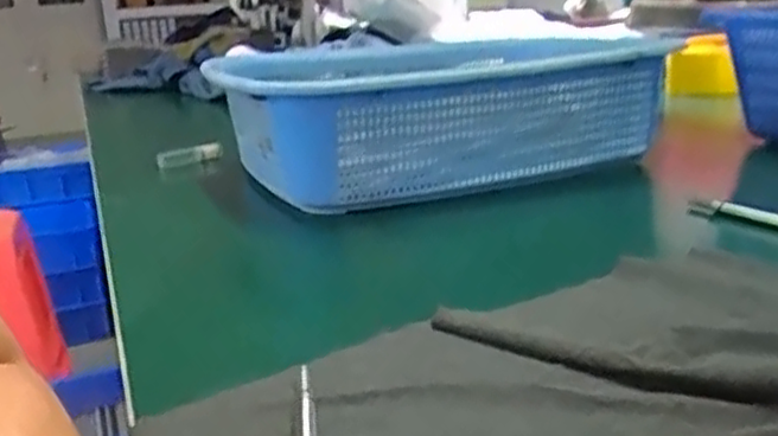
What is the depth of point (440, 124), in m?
0.527
